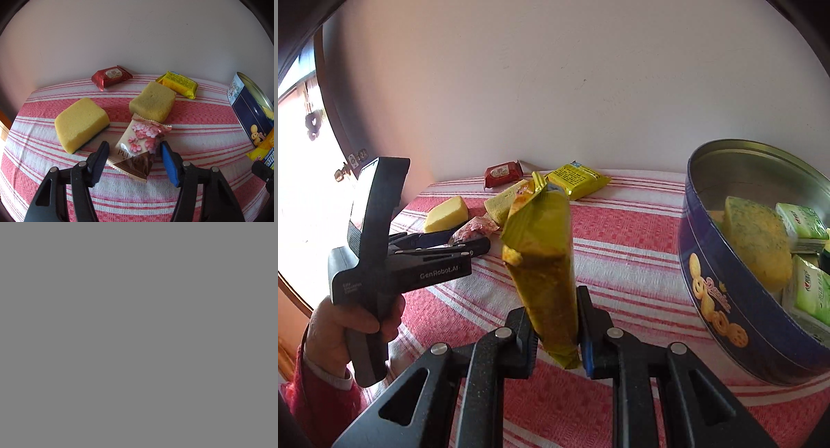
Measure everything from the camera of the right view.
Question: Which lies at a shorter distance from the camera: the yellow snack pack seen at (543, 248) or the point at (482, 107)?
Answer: yellow snack pack seen at (543, 248)

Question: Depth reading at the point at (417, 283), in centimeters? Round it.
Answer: 13

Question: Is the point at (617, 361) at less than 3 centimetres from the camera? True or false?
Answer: False.

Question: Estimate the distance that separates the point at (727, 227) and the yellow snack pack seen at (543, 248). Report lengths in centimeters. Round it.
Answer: 13

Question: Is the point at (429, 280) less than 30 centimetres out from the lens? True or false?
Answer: True.

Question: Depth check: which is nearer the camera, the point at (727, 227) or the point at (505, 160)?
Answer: point at (727, 227)

